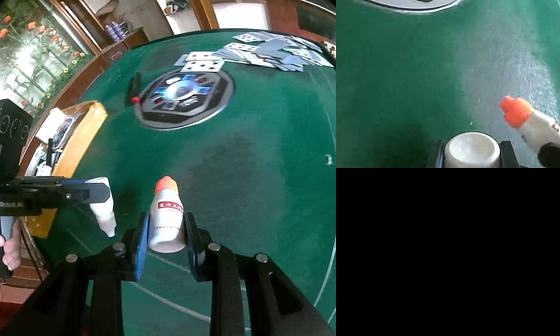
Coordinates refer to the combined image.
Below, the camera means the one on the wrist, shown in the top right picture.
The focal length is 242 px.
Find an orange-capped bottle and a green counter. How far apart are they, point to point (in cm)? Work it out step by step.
Orange-capped bottle: at (532, 126), depth ≈ 16.3 cm
Green counter: at (356, 71), depth ≈ 15.3 cm
Difference across the image ≈ 12.8 cm
Depth difference = 16.3 − 15.3 = 1.0 cm
Straight-line distance = √(difference across the image² + depth difference²) = √(12.8² + 1.0²) = 12.8 cm
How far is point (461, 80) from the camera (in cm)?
20.2
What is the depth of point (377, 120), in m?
0.153
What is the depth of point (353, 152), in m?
0.137
